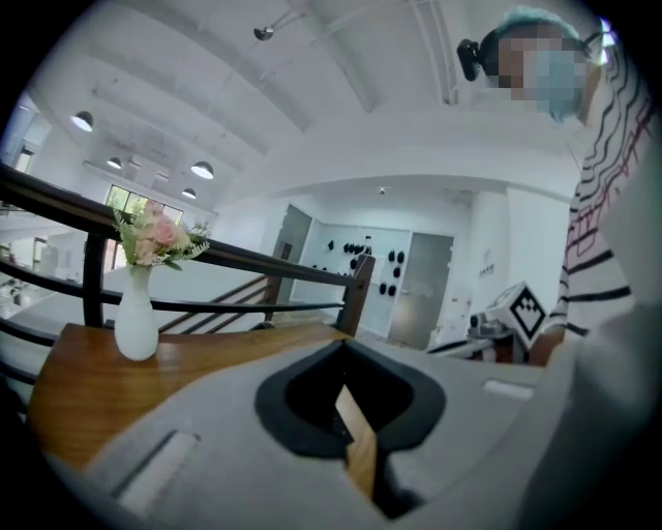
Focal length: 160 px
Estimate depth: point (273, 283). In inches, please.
96.0 in
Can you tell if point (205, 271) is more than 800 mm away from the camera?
Yes
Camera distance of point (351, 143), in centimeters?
213.2 cm
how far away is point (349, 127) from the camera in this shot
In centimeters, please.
224.3 cm
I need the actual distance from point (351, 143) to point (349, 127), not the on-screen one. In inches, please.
19.5 in
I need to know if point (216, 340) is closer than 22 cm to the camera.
No
